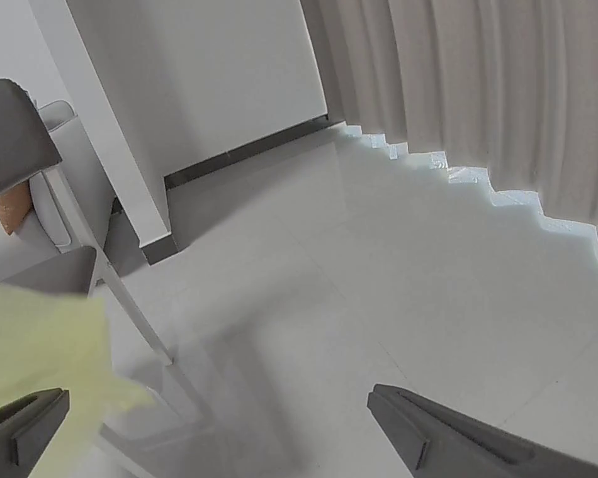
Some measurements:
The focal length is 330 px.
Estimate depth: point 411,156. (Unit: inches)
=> about 59.6 inches
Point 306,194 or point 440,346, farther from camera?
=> point 306,194
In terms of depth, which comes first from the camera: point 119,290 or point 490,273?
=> point 119,290
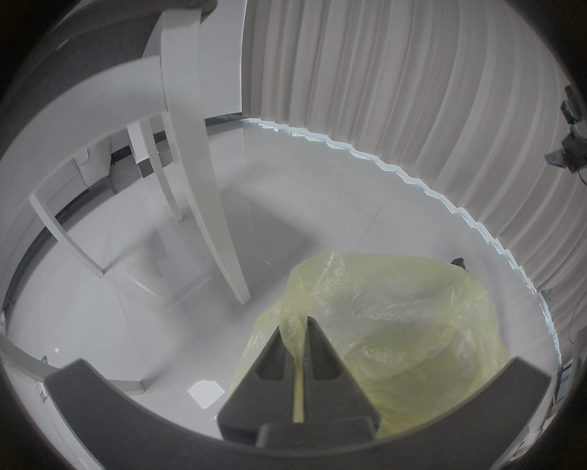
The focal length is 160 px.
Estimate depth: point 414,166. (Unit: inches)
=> about 33.4 inches
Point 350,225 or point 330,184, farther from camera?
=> point 330,184
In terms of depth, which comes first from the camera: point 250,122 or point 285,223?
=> point 285,223
